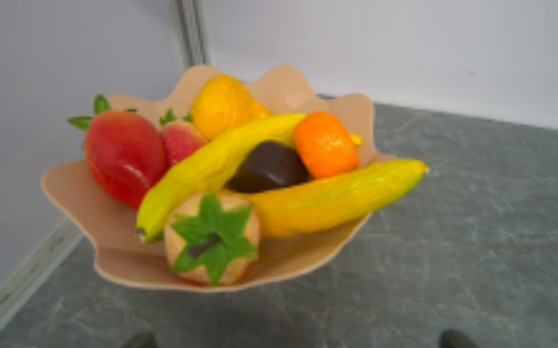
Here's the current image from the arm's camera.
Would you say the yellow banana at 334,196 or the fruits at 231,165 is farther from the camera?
Probably the fruits.
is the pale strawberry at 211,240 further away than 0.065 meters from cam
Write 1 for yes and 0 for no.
1
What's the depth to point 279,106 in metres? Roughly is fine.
The depth is 0.31 meters.
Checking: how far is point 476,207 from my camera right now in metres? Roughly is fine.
Roughly 0.26 meters.
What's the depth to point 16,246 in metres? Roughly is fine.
Depth: 0.26 meters.
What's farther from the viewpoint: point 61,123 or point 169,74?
My answer is point 169,74.
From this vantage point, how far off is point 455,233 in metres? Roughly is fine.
Looks like 0.24 meters.
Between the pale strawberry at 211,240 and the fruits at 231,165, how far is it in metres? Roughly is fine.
~0.10 meters
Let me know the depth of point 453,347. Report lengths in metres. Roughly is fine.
Somewhere near 0.08 meters.
